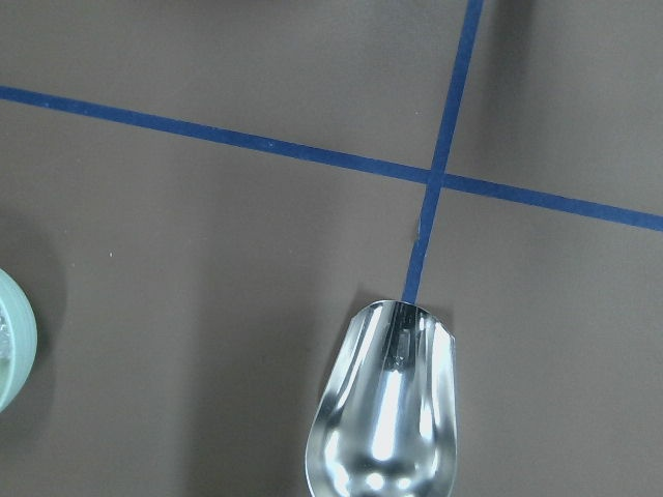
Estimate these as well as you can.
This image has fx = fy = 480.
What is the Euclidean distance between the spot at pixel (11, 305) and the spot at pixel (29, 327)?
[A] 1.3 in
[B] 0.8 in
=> B
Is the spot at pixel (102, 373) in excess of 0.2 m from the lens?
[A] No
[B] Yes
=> B
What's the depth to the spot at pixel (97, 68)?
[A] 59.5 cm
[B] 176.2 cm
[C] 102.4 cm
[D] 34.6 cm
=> D
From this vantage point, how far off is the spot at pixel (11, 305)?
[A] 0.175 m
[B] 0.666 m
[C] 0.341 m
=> C
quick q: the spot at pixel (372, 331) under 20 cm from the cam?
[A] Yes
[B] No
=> B
